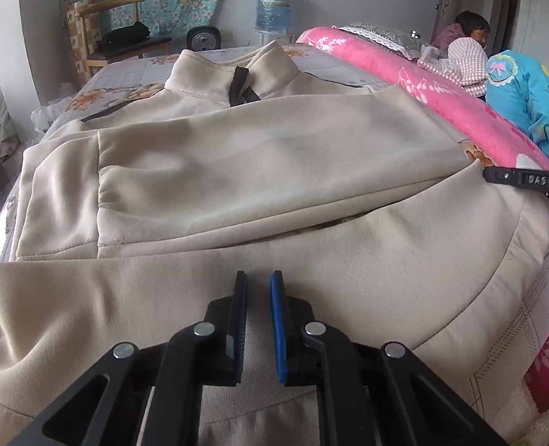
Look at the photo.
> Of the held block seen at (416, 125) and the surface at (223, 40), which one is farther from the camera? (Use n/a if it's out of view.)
n/a
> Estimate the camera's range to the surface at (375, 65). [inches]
19.2
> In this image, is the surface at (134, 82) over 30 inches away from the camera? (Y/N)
N.
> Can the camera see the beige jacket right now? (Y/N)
Y.
